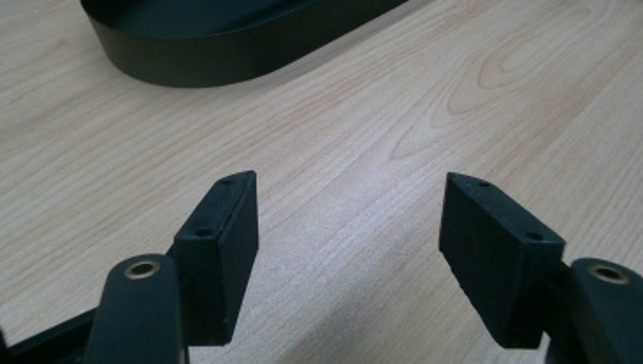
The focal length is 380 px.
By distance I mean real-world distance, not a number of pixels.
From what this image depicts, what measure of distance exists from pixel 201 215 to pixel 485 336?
105 millimetres

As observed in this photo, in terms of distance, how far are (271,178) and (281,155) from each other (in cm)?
1.4

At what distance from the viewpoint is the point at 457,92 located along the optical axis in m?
0.209

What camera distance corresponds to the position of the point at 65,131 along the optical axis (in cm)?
19.5

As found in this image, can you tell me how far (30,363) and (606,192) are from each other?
201 mm

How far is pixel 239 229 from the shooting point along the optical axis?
3.25 inches

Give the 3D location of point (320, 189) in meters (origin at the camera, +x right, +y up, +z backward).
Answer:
(-0.001, -0.003, -0.169)

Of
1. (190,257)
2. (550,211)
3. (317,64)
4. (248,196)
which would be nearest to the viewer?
(190,257)

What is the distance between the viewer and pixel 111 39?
8.12 inches

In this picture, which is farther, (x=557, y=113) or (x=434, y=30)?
(x=434, y=30)

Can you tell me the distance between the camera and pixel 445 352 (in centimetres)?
12.7

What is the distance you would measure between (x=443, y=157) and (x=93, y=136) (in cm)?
17.5

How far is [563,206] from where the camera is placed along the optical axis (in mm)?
161

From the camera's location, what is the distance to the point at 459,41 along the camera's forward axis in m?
0.239

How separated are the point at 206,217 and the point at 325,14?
0.185m

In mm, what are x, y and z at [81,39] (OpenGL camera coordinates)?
(-161, 96, -251)

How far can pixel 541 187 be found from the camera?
0.551 ft

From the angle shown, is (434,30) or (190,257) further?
(434,30)

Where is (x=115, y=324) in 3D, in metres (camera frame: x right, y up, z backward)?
(-0.030, -0.021, -0.055)

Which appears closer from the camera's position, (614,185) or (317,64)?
(614,185)

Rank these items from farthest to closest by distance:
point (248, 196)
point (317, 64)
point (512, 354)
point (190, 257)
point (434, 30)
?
point (434, 30) → point (317, 64) → point (512, 354) → point (248, 196) → point (190, 257)

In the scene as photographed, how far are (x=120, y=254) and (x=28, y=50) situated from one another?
0.611ft

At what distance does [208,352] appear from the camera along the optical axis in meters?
0.127
